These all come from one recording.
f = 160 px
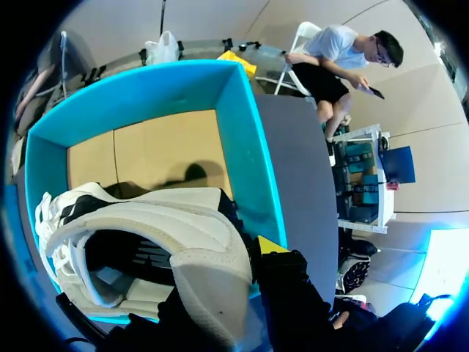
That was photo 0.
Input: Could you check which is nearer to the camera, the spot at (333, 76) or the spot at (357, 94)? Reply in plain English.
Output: That would be the spot at (333, 76).
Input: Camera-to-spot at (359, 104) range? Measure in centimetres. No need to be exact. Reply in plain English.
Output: 133 cm, roughly.
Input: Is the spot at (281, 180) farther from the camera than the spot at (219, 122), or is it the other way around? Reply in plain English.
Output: The spot at (281, 180) is further away.
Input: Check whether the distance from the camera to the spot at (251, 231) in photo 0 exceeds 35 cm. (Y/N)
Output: N
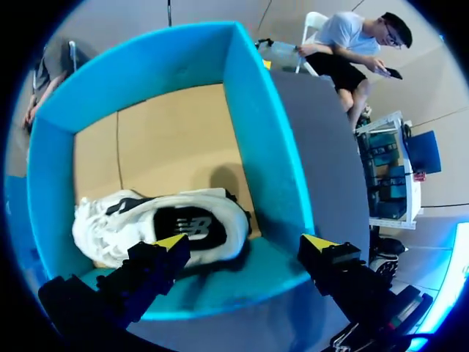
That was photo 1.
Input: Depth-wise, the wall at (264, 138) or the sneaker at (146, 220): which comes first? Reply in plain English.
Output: That would be the sneaker.
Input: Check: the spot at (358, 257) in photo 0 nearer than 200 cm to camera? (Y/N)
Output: Y
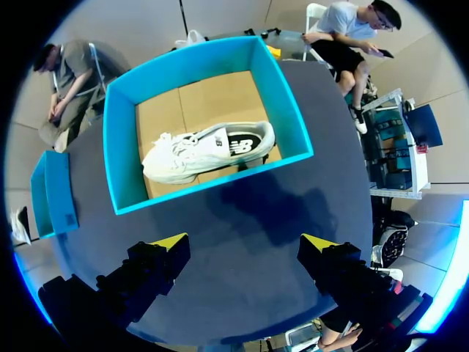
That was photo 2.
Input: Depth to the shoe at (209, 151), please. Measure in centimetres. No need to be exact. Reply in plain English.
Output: Around 26 cm.
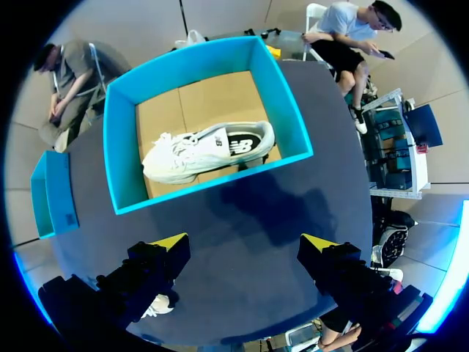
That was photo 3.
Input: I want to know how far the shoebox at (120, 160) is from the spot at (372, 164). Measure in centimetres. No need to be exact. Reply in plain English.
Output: Estimated: 165 cm.
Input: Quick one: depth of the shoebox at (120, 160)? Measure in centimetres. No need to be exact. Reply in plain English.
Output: 25 cm or so.
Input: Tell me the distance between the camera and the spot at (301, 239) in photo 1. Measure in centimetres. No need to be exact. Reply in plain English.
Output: Roughly 10 cm from the viewpoint.
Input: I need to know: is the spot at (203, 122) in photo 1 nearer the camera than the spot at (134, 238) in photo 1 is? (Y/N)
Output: N
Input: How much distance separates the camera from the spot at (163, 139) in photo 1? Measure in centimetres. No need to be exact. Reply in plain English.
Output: About 22 cm from the camera.
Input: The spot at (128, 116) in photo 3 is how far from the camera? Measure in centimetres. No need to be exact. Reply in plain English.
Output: The depth is 29 cm.
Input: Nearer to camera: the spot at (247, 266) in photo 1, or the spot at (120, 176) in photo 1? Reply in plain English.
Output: The spot at (247, 266) in photo 1 is in front.
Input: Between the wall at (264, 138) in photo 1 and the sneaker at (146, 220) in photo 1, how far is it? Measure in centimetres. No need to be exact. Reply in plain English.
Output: That's roughly 14 cm.
